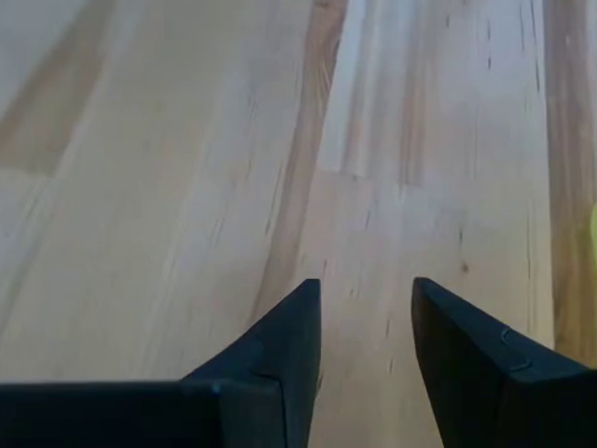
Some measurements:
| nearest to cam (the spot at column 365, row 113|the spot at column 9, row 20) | the spot at column 365, row 113 |
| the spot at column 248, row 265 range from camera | 0.139 m |
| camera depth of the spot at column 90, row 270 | 0.141 m |
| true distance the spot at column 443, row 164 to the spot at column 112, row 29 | 0.151 m |
